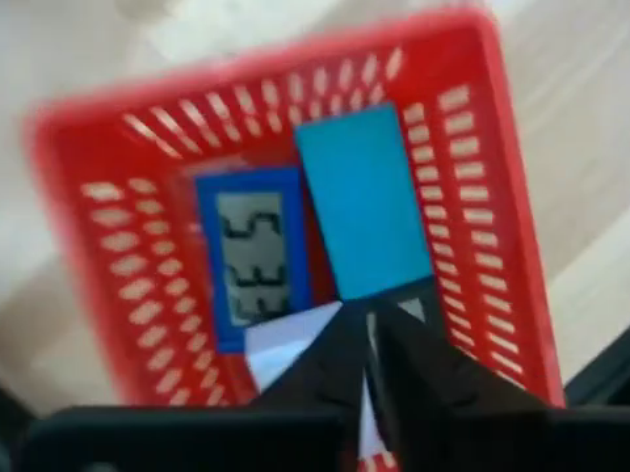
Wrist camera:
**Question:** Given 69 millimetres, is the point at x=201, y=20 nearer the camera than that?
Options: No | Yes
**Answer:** No

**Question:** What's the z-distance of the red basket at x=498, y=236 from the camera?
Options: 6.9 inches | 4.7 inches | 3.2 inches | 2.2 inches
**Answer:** 4.7 inches

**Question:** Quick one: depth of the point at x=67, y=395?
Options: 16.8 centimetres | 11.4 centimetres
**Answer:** 16.8 centimetres

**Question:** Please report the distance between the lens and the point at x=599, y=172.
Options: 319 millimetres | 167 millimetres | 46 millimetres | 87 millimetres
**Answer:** 167 millimetres

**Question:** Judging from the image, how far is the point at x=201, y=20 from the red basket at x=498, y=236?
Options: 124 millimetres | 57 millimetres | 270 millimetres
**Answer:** 124 millimetres

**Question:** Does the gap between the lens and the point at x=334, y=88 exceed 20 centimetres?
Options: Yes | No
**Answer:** No

